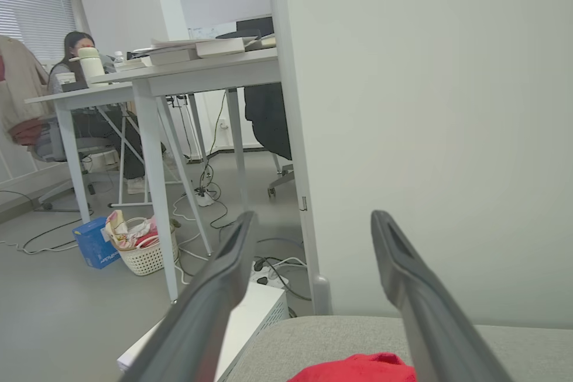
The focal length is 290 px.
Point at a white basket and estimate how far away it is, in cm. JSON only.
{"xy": [142, 259], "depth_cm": 117.7}
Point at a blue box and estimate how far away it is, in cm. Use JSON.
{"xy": [100, 255], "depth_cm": 127.3}
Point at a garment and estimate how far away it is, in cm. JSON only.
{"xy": [12, 72], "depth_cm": 161.6}
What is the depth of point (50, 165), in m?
2.300
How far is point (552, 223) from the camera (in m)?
0.470
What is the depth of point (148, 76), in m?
0.728
